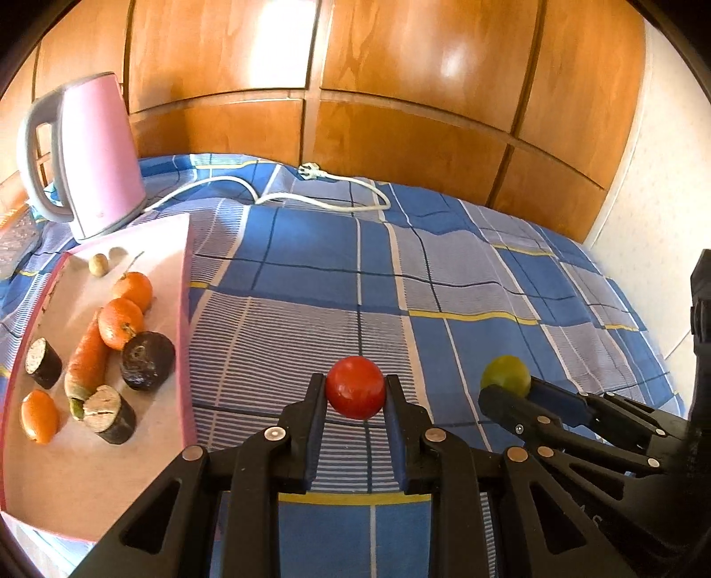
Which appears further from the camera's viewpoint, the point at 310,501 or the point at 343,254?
the point at 343,254

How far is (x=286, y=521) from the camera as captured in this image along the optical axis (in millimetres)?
106

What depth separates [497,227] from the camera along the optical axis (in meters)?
0.408

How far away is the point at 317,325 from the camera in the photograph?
20.9cm

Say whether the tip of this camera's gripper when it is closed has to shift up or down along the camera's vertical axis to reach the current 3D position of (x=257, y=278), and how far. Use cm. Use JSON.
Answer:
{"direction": "up", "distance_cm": 6.3}

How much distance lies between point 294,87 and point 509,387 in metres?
0.485

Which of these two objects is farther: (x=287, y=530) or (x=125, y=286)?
(x=125, y=286)

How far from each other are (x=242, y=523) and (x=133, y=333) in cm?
16.1

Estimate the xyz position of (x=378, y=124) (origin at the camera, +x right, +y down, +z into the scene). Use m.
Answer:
(0.043, -0.311, 0.382)

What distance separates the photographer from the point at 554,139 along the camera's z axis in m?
0.364

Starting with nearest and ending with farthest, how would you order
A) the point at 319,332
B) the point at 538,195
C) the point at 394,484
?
1. the point at 394,484
2. the point at 319,332
3. the point at 538,195

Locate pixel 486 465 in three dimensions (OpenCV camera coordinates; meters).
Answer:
(0.040, 0.047, 0.065)

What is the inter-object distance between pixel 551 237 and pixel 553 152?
0.190 m

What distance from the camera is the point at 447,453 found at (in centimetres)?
6.7

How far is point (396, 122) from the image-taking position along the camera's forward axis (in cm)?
37.9

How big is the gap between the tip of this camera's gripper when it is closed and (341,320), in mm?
90

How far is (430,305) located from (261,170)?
0.342 metres

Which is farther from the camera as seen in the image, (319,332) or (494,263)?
(494,263)

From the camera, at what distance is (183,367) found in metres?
0.137

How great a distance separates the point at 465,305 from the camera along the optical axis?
0.255 meters

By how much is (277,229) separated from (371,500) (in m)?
0.263

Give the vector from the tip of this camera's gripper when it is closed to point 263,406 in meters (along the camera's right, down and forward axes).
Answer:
(-0.054, 0.024, 0.022)

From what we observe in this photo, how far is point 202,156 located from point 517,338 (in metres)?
0.533

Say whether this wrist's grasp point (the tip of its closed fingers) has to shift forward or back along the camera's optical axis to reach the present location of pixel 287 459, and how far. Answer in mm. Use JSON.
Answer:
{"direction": "back", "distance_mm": 61}

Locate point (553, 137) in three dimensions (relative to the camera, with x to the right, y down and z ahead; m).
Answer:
(0.412, -0.355, 0.362)

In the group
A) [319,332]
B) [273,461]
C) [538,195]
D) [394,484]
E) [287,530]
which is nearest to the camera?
[273,461]

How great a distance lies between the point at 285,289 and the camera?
0.231m
